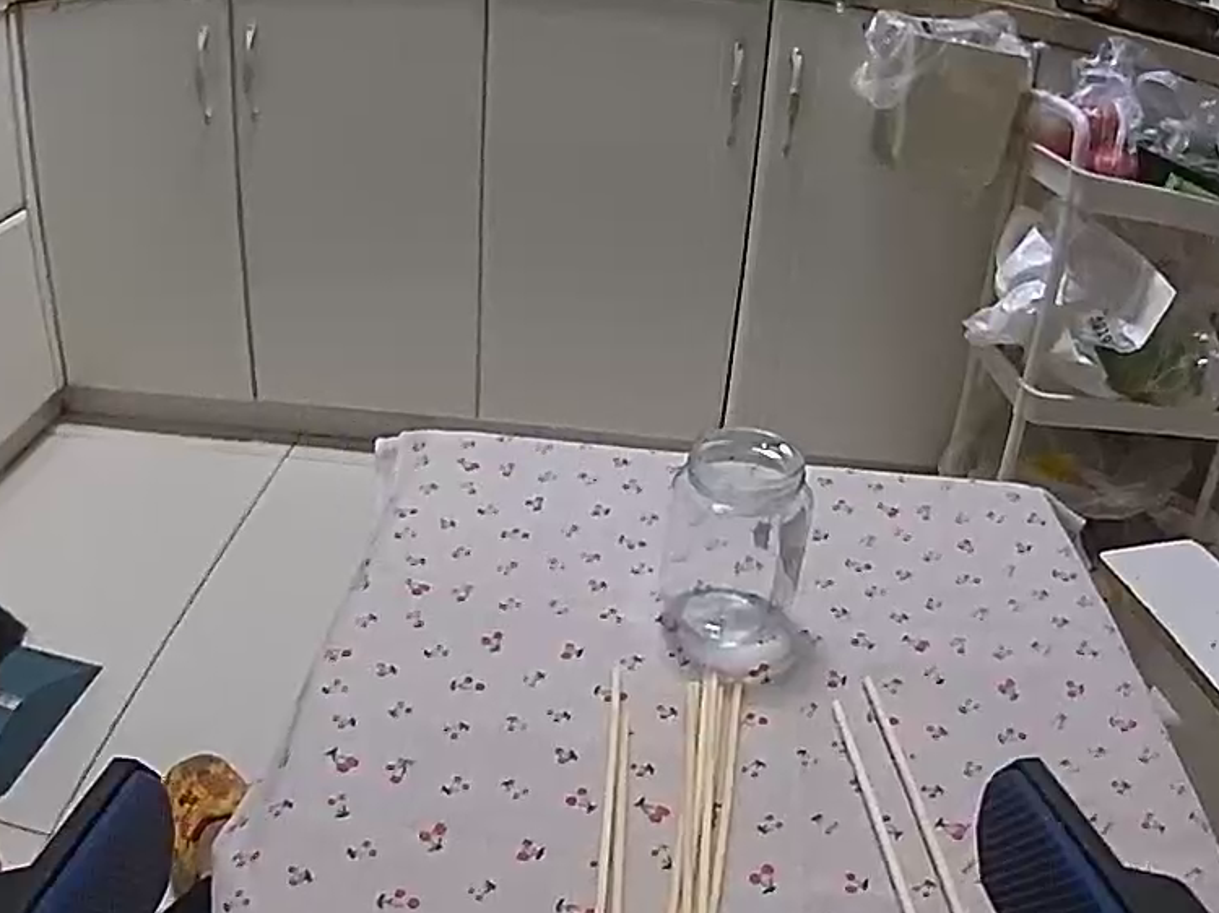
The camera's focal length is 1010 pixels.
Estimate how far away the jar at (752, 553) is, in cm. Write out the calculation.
Actual size ≈ 8.1 cm
Edges: (664, 541), (802, 560)
Size in the image = √((802 - 664)² + (560 - 541)²) = 139 px
Distance = focal length × actual size / size in the image = 1010 × 8.1 / 139 = 58.9 cm
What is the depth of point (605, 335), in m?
1.46
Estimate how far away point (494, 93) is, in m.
1.28
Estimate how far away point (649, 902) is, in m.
0.44
